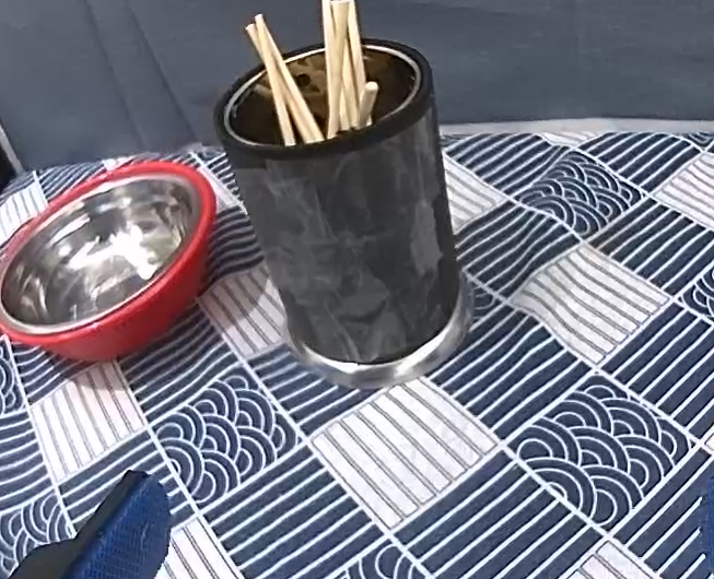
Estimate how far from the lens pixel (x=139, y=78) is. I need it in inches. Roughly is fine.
22 in
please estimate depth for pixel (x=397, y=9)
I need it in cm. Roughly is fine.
47 cm
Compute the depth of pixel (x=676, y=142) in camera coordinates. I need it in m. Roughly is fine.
0.48 m
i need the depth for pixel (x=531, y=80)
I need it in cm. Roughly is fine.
49 cm
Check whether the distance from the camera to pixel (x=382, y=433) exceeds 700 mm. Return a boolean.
false
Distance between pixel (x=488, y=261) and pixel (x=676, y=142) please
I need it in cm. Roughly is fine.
20 cm
